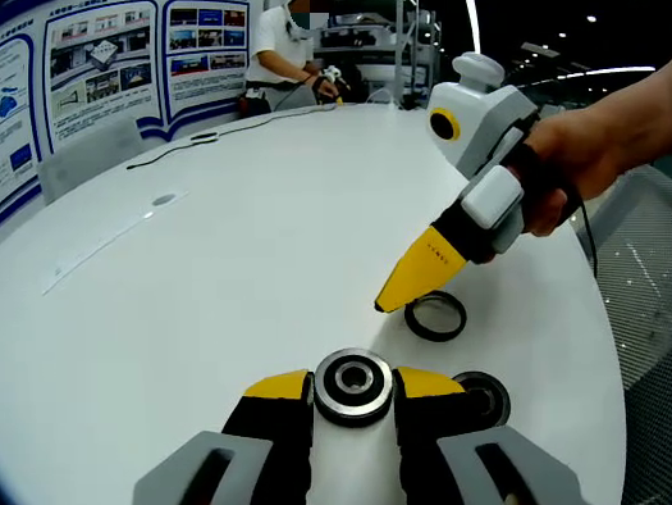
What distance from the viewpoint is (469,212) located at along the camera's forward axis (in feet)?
0.416

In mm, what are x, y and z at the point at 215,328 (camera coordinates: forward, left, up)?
(177, 87, -55)

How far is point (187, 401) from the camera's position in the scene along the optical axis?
0.422 feet

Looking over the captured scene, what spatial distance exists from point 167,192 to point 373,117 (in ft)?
2.799

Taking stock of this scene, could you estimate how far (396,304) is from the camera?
0.449 feet

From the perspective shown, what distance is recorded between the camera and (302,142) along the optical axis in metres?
0.612

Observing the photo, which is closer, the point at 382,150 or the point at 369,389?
the point at 369,389

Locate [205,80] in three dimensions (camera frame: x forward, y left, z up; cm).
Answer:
(181.6, 116.2, 148.6)

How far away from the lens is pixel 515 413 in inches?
4.47

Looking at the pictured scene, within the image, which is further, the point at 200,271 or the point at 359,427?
the point at 200,271

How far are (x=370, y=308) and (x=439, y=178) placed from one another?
0.304 m

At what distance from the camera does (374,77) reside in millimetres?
2285

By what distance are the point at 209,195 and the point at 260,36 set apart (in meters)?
1.193

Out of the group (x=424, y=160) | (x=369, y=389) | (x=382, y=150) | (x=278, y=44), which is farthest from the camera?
(x=278, y=44)

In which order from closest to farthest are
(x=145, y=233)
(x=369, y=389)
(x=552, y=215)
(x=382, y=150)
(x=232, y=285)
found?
(x=369, y=389) → (x=552, y=215) → (x=232, y=285) → (x=145, y=233) → (x=382, y=150)

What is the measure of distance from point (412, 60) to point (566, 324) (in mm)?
3092

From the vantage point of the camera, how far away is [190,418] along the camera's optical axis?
0.394ft

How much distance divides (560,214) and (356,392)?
17.7 centimetres

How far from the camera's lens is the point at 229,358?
0.158 m

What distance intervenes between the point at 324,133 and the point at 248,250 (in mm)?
558

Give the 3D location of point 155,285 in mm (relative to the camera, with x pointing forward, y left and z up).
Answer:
(212, 169, -31)

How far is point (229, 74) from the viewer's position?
2000 mm

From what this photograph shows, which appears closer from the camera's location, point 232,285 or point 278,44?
point 232,285
